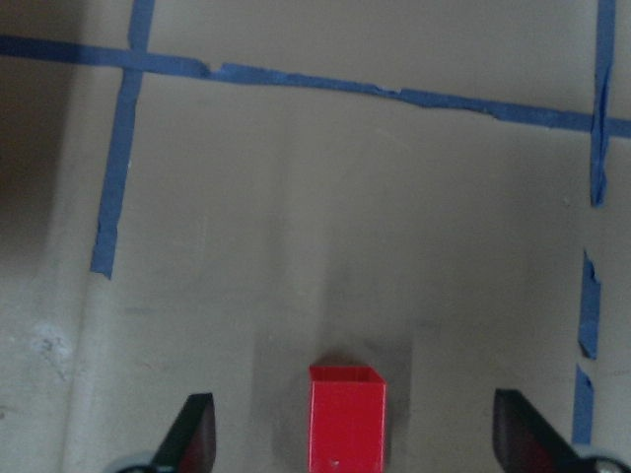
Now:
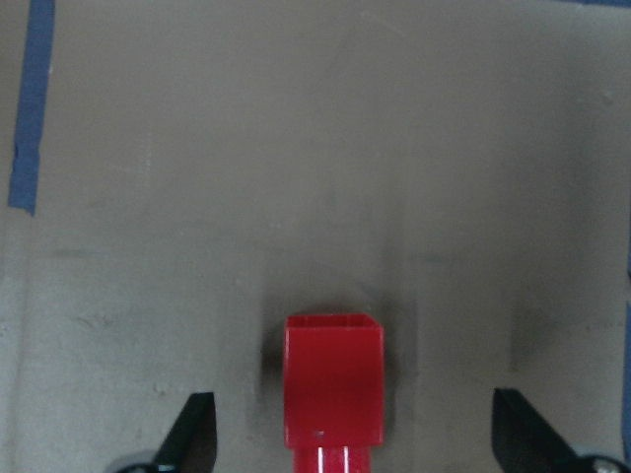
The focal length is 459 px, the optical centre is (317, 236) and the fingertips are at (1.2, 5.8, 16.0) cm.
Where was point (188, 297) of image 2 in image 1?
[230, 348]
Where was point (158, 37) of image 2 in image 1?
[215, 139]
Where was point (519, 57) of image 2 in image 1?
[496, 166]
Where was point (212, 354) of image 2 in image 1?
[247, 394]
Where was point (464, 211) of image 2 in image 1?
[450, 287]
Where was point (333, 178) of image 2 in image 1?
[348, 257]
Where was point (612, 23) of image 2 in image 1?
[572, 141]
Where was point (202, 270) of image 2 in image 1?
[242, 327]
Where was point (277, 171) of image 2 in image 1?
[305, 250]
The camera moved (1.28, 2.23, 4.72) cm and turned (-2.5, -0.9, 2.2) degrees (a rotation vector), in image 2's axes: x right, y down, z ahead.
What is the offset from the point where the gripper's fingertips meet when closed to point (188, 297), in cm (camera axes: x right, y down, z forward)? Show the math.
Same point in image 1: (230, 348)
Lens distortion: small
Corrected for the turn = (230, 348) rotated by (2.5, 0.9, -2.2) degrees = (242, 330)
Shift in x = 242 - 188 = 54 px
Pixels from centre = 242 - 317 = -75 px
Depth = (focal length * move right - pixels from centre * move ahead) / shift = (459 * 1.28 - (-75) * 4.72) / 54 = (587.52 - (-354)) / 54 = 941.52 / 54 = 17.4 cm
Right of the camera = (x - centre x) * depth / focal length = (188 - 317) * 17.4 / 459 = -4.9 cm
Down from the camera = (y - centre y) * depth / focal length = (297 - 236) * 17.4 / 459 = 2.3 cm
Offset = (right, down, depth) - fingertips = (-4.9, 2.3, 17.4) - (1.2, 5.8, 16.0) = (-6.1, -3.5, 1.4) cm
Would closing now pinch that exact spot? no
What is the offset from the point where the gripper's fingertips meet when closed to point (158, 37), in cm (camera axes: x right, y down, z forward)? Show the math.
Same point in image 1: (215, 139)
Lens distortion: small
Corrected for the turn = (215, 139) rotated by (2.5, 0.9, -2.2) degrees = (218, 122)
Shift in y = 122 - 37 = 85 px
Pixels from centre = 122 - 236 = -114 px
Depth = (focal length * move down - pixels from centre * move ahead) / shift = (459 * 2.23 - (-114) * 4.72) / 85 = (1023.57 - (-538.08)) / 85 = 1561.65 / 85 = 18.4 cm
Right of the camera = (x - centre x) * depth / focal length = (158 - 317) * 18.4 / 459 = -6.4 cm
Down from the camera = (y - centre y) * depth / focal length = (37 - 236) * 18.4 / 459 = -8.0 cm
Offset = (right, down, depth) - fingertips = (-6.4, -8.0, 18.4) - (1.2, 5.8, 16.0) = (-7.6, -13.8, 2.4) cm
Would closing now pinch that exact spot? no
